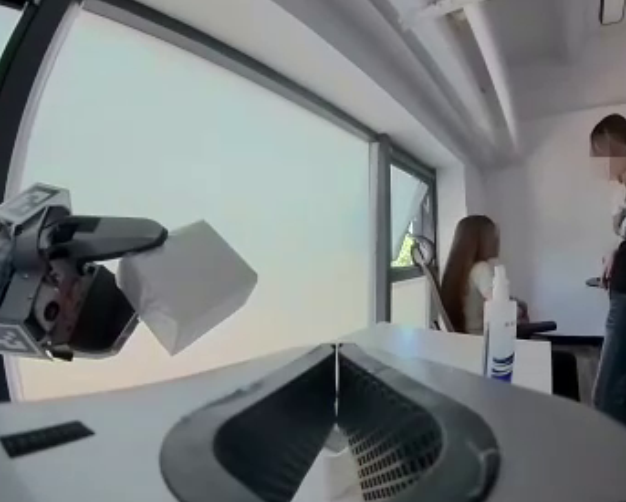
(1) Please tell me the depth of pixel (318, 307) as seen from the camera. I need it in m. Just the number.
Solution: 1.35
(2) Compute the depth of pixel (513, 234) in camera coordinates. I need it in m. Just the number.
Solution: 2.45
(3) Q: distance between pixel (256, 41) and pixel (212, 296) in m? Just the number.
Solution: 1.00
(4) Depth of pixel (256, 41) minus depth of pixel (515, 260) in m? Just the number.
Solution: -1.61
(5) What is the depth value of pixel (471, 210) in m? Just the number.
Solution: 2.16
